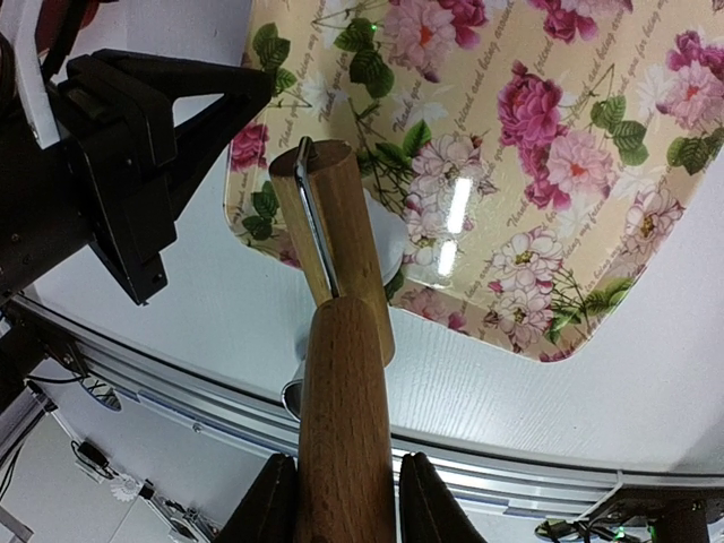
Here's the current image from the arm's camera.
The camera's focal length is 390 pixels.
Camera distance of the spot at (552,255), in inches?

Approx. 7.1 inches

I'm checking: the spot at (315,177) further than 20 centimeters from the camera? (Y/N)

N

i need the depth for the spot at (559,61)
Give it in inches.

Approx. 5.1 inches

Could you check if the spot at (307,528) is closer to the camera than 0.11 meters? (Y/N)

Y

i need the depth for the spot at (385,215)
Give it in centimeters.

Approx. 19.5 centimeters

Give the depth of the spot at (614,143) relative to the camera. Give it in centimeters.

Approx. 14.1 centimeters

